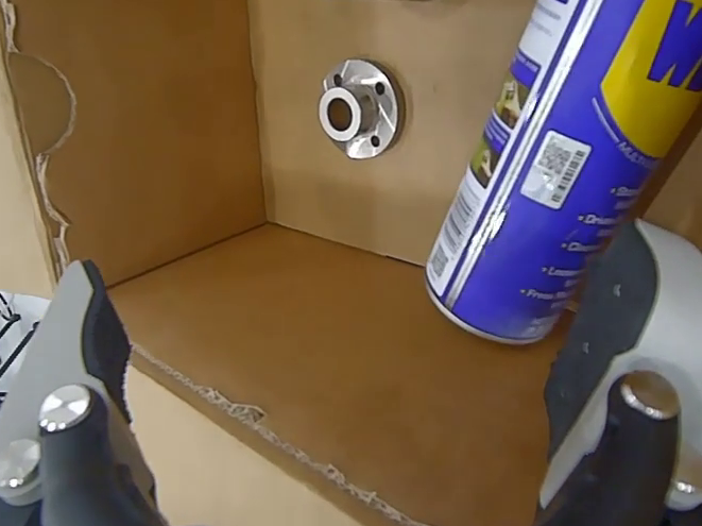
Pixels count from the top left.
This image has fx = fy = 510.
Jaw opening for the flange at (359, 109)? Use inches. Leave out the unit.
1.7
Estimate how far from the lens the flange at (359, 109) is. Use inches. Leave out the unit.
9.3
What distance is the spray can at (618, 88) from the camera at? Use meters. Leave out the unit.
0.134
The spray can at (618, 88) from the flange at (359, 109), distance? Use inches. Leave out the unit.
4.9
